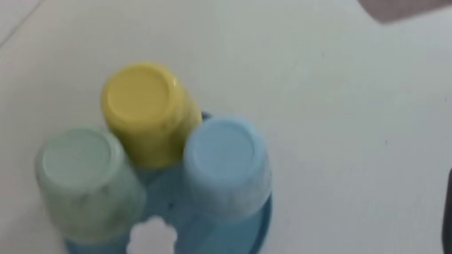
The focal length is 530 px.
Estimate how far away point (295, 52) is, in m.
0.598
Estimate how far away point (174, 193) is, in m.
0.513
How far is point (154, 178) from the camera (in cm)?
51.4
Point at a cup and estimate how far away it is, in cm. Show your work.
Pixel: (93, 194)
Edges: (45, 206), (129, 164)
Span in the image = sqrt((129 - 45)^2 + (206 - 164)^2) = 94 px
Real span ≈ 6.7 cm
Distance from the camera = focal length * real span / span in the image = 530 * 6.7 / 94 = 37.8 cm
